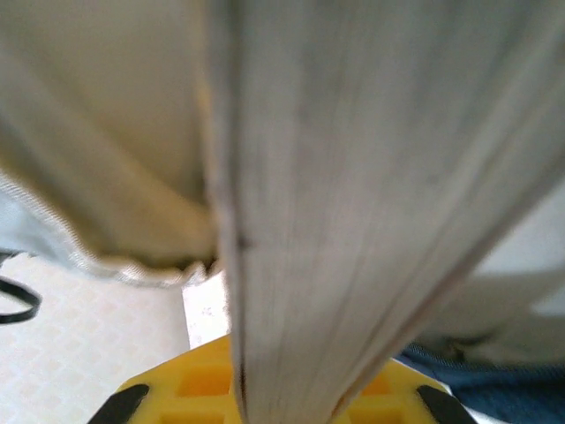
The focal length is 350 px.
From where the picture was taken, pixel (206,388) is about 6.8 cm away.
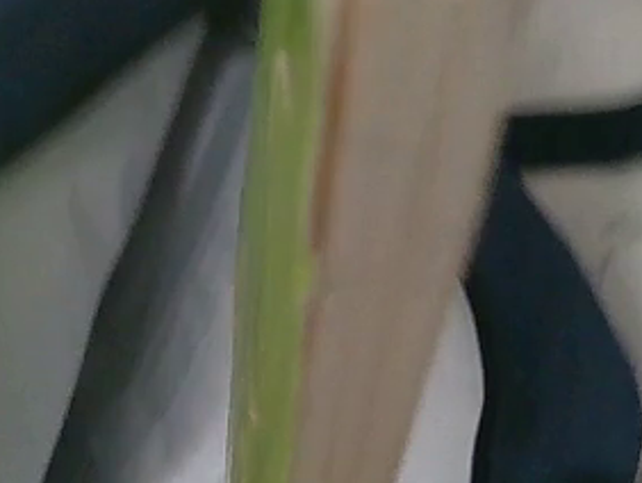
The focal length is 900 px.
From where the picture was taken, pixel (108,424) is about 41.5 cm away.
